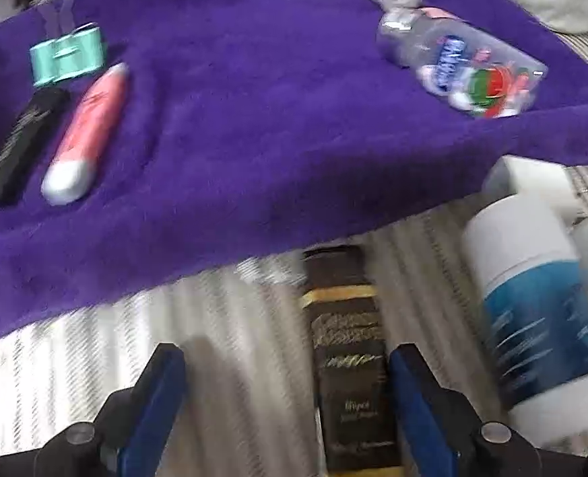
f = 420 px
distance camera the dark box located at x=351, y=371 0.106 m
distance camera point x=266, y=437 0.110 m
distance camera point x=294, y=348 0.126 m
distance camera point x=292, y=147 0.166 m
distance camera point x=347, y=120 0.176 m
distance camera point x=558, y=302 0.096 m
